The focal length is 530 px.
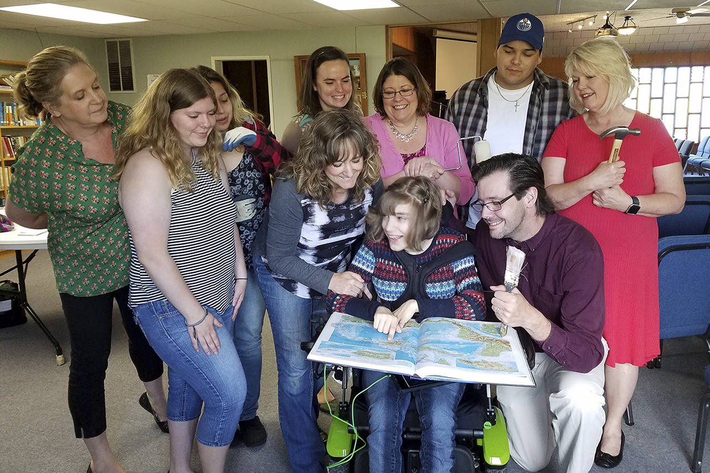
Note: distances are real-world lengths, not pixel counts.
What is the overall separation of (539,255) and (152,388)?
68.6 inches

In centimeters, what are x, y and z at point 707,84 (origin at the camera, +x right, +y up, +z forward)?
(796, 343, 1195)

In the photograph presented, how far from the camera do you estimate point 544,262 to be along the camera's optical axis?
1.82 m

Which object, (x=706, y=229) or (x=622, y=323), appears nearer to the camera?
(x=622, y=323)

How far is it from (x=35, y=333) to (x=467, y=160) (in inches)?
129

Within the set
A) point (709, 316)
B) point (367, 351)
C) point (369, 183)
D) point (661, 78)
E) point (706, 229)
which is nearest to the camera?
point (367, 351)

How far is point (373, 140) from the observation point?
5.98 feet

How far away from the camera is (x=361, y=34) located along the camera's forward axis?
24.8 feet

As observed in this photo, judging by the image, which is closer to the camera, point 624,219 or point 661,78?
point 624,219

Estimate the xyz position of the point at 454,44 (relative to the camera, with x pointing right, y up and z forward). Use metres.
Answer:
(1.45, 2.81, 7.76)

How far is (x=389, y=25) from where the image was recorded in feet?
24.2

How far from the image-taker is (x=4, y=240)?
3234mm

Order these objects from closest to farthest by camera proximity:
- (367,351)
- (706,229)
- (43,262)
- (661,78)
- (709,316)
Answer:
1. (367,351)
2. (709,316)
3. (706,229)
4. (43,262)
5. (661,78)

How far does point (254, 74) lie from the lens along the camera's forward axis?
354 inches

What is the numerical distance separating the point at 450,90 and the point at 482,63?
0.72 m

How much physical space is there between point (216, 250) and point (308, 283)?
333 millimetres

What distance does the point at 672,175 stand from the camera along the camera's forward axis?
1.97m

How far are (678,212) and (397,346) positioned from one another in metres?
1.28

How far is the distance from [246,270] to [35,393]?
1.78m

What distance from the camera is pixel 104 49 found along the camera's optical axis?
8.29 m

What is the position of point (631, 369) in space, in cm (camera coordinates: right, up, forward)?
(109, -52, 208)

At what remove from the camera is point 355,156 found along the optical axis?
1.75 metres

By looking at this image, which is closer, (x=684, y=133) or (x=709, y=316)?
(x=709, y=316)
